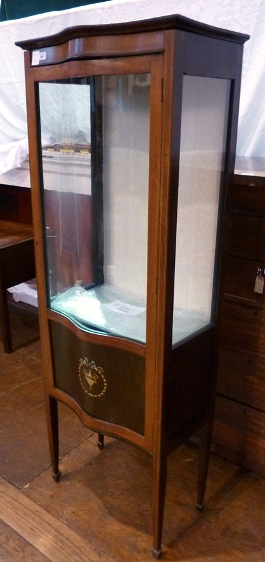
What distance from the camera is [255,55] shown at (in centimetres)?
147

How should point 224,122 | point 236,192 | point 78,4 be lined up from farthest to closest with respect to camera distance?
point 78,4
point 236,192
point 224,122

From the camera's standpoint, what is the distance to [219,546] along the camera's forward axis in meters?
1.34

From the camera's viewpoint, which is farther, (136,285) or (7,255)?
(7,255)

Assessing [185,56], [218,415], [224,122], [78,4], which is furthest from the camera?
[78,4]

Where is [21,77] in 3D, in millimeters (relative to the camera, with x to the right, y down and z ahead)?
(-511, -937, 2164)

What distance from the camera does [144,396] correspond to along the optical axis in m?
1.14

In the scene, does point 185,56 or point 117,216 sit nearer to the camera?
point 185,56

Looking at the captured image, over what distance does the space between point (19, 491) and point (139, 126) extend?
119 cm

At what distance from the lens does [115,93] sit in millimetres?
1262

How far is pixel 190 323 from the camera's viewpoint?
1.22 m

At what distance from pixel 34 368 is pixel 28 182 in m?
0.92

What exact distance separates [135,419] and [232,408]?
48 centimetres

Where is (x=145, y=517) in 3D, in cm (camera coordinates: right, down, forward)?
(4, 72, 143)

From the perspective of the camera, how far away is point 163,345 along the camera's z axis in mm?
1052

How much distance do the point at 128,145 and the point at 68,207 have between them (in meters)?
0.26

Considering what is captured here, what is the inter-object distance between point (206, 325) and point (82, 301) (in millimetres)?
382

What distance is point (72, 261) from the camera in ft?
4.79

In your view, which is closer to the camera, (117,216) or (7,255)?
(117,216)

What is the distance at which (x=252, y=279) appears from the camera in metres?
1.37

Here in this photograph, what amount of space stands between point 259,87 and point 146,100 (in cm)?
62

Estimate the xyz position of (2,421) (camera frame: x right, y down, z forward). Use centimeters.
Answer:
(-52, 56, 188)

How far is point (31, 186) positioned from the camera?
4.02 ft
